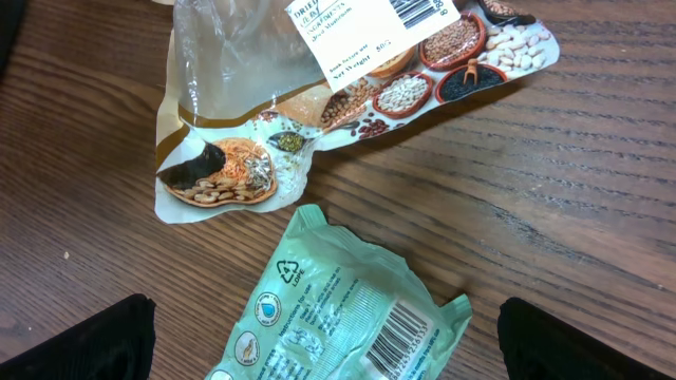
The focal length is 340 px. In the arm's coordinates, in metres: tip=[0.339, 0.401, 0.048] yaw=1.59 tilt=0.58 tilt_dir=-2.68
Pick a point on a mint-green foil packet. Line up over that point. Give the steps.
Mint-green foil packet: pixel (343, 320)
Going straight down, the gripper lands at: (358, 290)
Offset right in the image ~ -0.005 m
Offset up in the image ~ -0.011 m
Image right, in the arm's axes = (cos(yaw), sin(yaw)) = (cos(1.59), sin(1.59)) = (-0.019, 1.000)
Image up, in the arm's axes = (-sin(yaw), cos(yaw)) = (-1.000, -0.019)
Move = offset right * image right + offset up * image up = -0.005 * (-0.019, 1.000) + (-0.011) * (-1.000, -0.019) = (0.011, -0.005) m
Goal = tip + move = (0.339, 0.401) + (0.011, -0.005) = (0.350, 0.396) m
Distance to move = sqrt(0.011**2 + (-0.005)**2) = 0.012 m
Lined up before moving (within 0.02 m)? 0.012 < 0.02, so yes
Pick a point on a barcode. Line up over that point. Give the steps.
Barcode: pixel (397, 342)
Going straight down, the gripper lands at: (358, 290)
Offset right in the image ~ 0.015 m
Offset up in the image ~ -0.017 m
Image right, in the arm's axes = (cos(yaw), sin(yaw)) = (cos(1.59), sin(1.59)) = (-0.019, 1.000)
Image up, in the arm's axes = (-sin(yaw), cos(yaw)) = (-1.000, -0.019)
Move = offset right * image right + offset up * image up = 0.015 * (-0.019, 1.000) + (-0.017) * (-1.000, -0.019) = (0.017, 0.015) m
Goal = tip + move = (0.339, 0.401) + (0.017, 0.015) = (0.356, 0.416) m
Distance to move = sqrt(0.017**2 + 0.015**2) = 0.023 m
Lined up before moving (within 0.02 m)? 0.023 >= 0.02, so no
